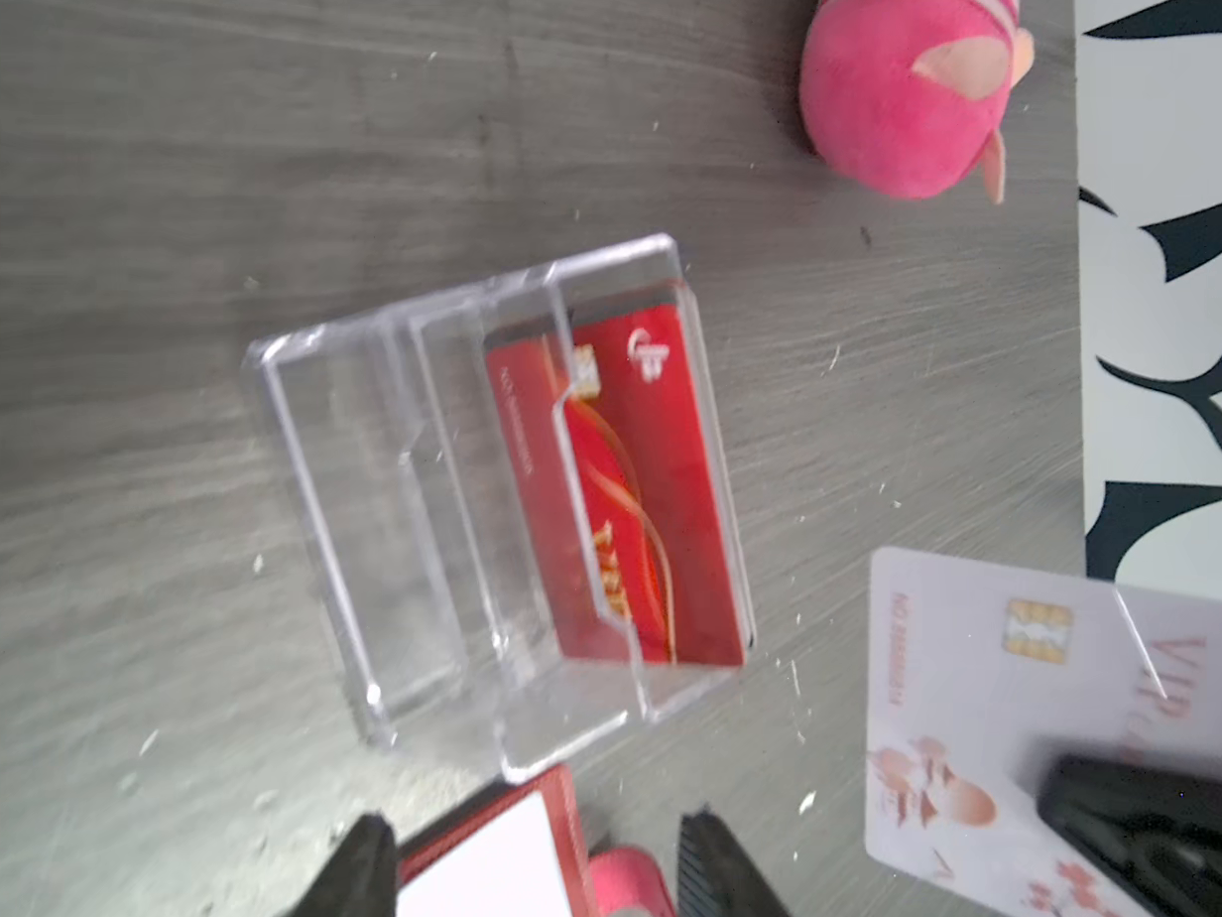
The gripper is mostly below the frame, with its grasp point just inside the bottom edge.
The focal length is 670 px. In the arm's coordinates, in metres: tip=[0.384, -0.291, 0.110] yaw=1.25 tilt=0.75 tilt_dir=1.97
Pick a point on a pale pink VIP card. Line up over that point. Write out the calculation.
Pale pink VIP card: pixel (1021, 667)
Going straight down, the gripper lands at: (303, 695)
Gap right in the picture ≈ 0.096 m
Gap up in the picture ≈ 0.017 m
Picture right, in the arm's axes = (cos(yaw), sin(yaw)) = (cos(1.25), sin(1.25)) = (0.315, 0.949)
Picture up, in the arm's axes = (-sin(yaw), cos(yaw)) = (-0.949, 0.315)
Move = gap right × picture right + gap up × picture up = 0.096 × (0.315, 0.949) + 0.017 × (-0.949, 0.315) = (0.014, 0.096) m
New position = tip + move = (0.384, -0.291) + (0.014, 0.096) = (0.398, -0.195) m
Length of the move = √(0.014² + 0.096²) = 0.097 m
Lined up already (within 0.02 m)? 0.097 ≥ 0.02, so no
